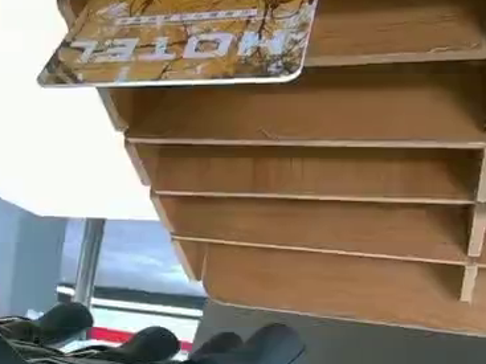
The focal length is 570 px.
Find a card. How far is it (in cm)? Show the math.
Pixel: (190, 28)
Edge pixels: (67, 34), (310, 25)
Span in pixels = sqrt((310 - 67)**2 + (34 - 25)**2) = 243 px
Physical span ~ 5.3 cm
Distance = focal length * physical span / span in pixels = 570 * 5.3 / 243 = 12.4 cm
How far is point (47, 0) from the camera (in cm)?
29.2
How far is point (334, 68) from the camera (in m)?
0.162
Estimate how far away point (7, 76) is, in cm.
38.2
